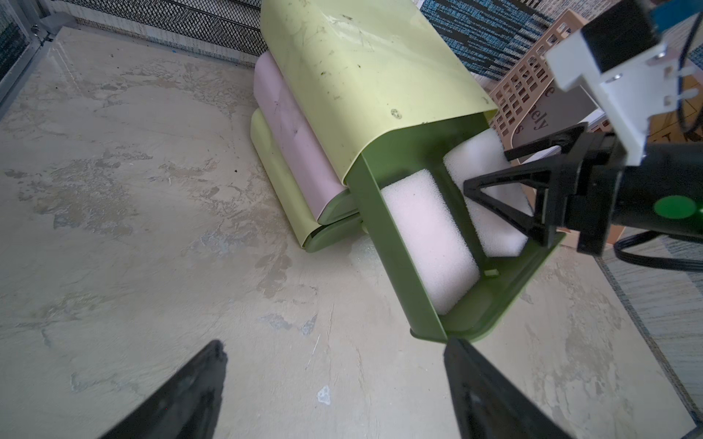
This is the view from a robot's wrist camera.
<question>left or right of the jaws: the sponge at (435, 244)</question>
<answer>right</answer>
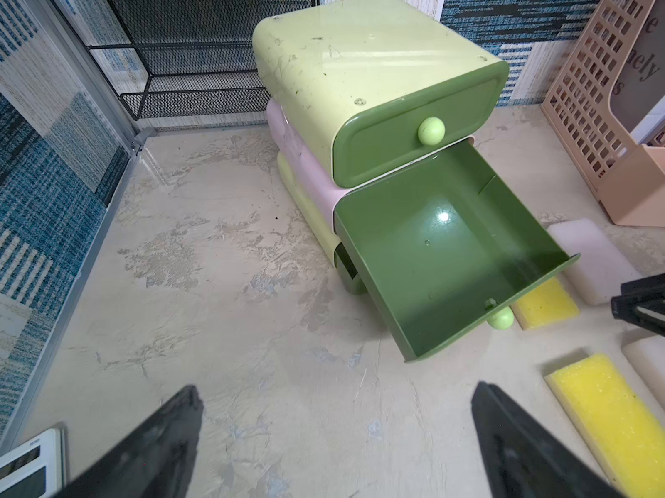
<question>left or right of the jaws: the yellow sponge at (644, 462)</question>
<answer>right</answer>
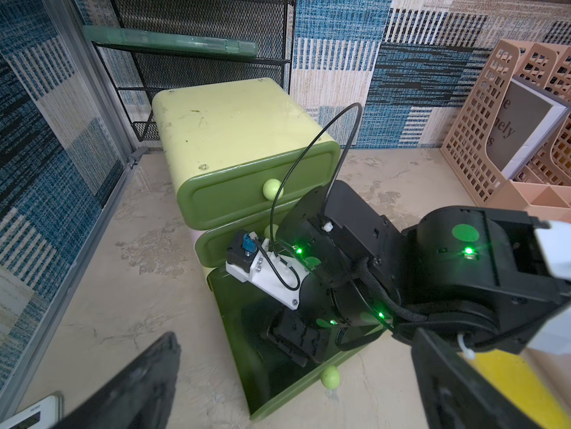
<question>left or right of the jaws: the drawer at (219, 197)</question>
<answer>left</answer>
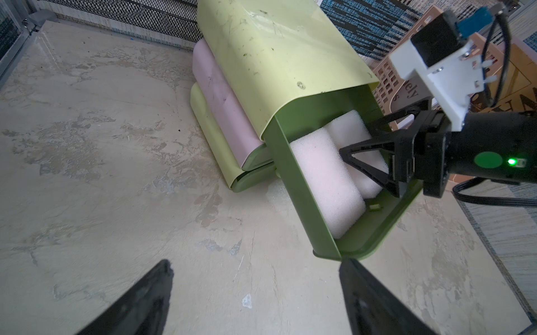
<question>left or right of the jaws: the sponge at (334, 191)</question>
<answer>right</answer>
